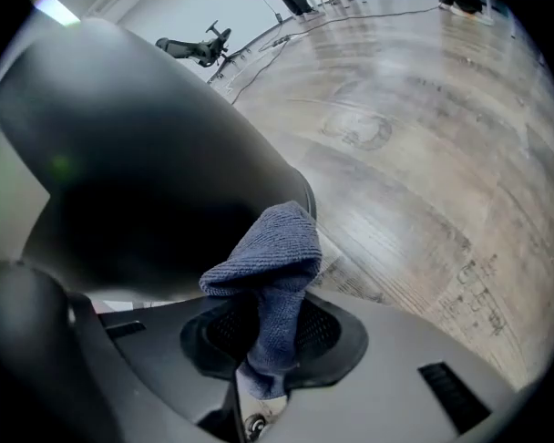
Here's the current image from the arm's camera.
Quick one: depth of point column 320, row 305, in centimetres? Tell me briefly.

Point column 320, row 305 lies at roughly 6.8 cm from the camera.

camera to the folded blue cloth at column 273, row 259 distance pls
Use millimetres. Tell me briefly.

The camera is separated from the folded blue cloth at column 273, row 259 by 71 mm.

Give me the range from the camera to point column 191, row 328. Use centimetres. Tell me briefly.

From where the picture was taken, point column 191, row 328 is about 4.7 cm away.

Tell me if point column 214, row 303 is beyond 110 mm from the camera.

no

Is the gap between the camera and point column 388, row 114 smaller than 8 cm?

no

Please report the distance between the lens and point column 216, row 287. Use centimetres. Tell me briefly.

The distance between the lens and point column 216, row 287 is 7.6 cm.

